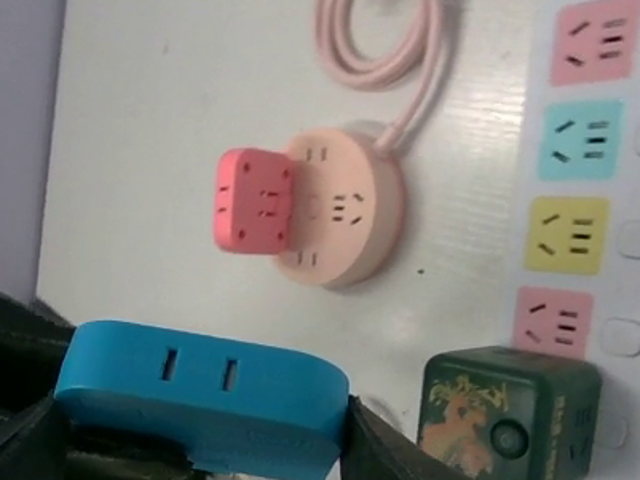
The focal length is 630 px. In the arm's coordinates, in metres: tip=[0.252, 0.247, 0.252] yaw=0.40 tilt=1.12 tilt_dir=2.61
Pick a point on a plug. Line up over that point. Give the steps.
Plug: pixel (206, 396)
Going straight down, the gripper lands at: (526, 361)
Offset right in the image ≈ 0.017 m (measured parallel to the ground, though from here the point appears left of the landing spot)
Offset up in the image ≈ 0.006 m (measured parallel to the ground, though from here the point appears below the landing spot)
Image right, in the arm's axes = (cos(yaw), sin(yaw)) = (cos(0.40), sin(0.40)) = (0.921, 0.389)
Image up, in the arm's axes = (-sin(yaw), cos(yaw)) = (-0.389, 0.921)
Move = offset right × image right + offset up × image up = 0.017 × (0.921, 0.389) + 0.006 × (-0.389, 0.921) = (0.013, 0.012) m
Goal = tip + move = (0.252, 0.247) + (0.013, 0.012) = (0.265, 0.259) m
Length of the move = √(0.013² + 0.012²) = 0.018 m
Lined up before the move (within 0.02 m)? 0.018 < 0.02, so yes
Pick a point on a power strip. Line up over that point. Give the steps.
Power strip: pixel (597, 240)
Going straight down, the gripper lands at: (526, 361)
Offset right in the image ≈ 0.005 m
Offset up in the image ≈ 0.050 m
Image right, in the arm's axes = (cos(yaw), sin(yaw)) = (cos(0.40), sin(0.40)) = (0.921, 0.389)
Image up, in the arm's axes = (-sin(yaw), cos(yaw)) = (-0.389, 0.921)
Move = offset right × image right + offset up × image up = 0.005 × (0.921, 0.389) + 0.050 × (-0.389, 0.921) = (-0.015, 0.048) m
Goal = tip + move = (0.252, 0.247) + (-0.015, 0.048) = (0.237, 0.295) m
Length of the move = √((-0.015)² + 0.048²) = 0.050 m
Lined up before the move (within 0.02 m)? 0.050 ≥ 0.02, so no
